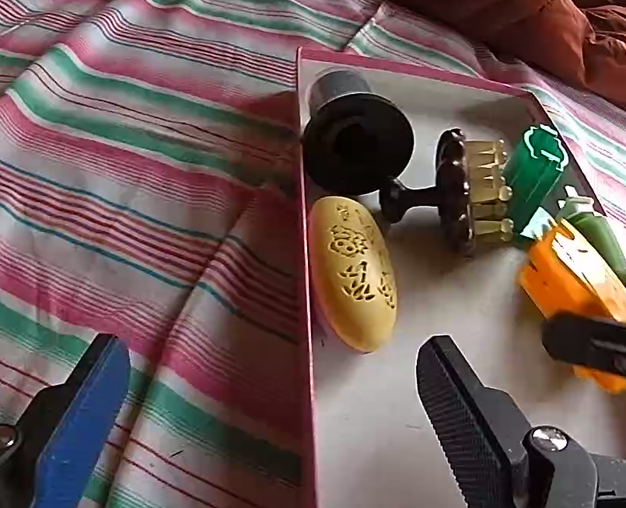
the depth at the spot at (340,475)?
Its depth is about 171 millimetres.
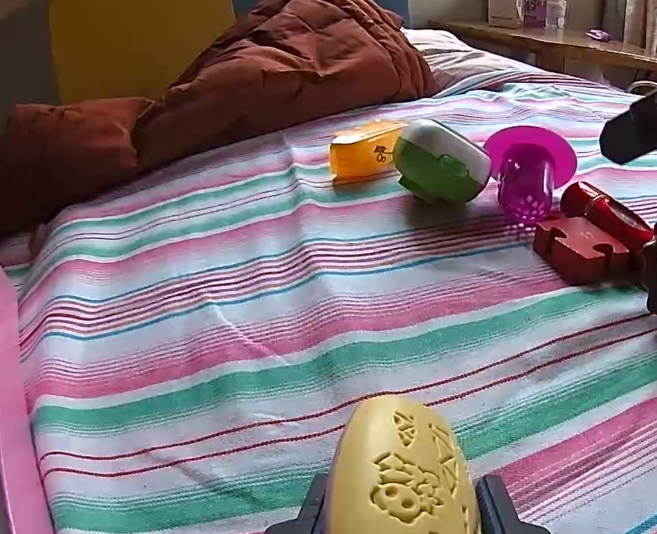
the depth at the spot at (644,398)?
Its depth is about 125 millimetres.
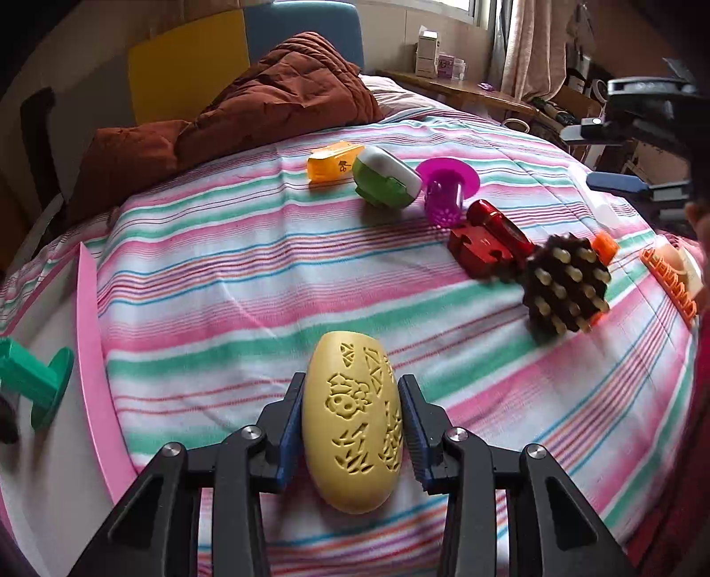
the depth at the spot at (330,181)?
Its depth is about 240 millimetres.
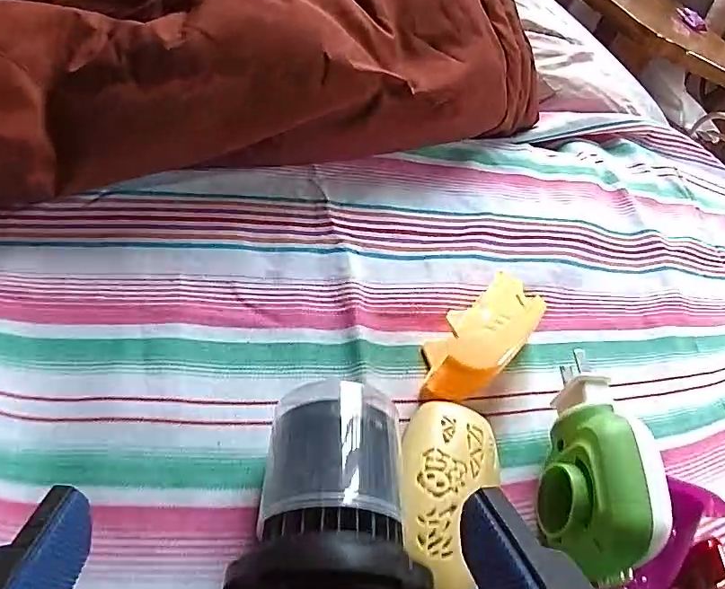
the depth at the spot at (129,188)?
Its depth is about 236 millimetres.
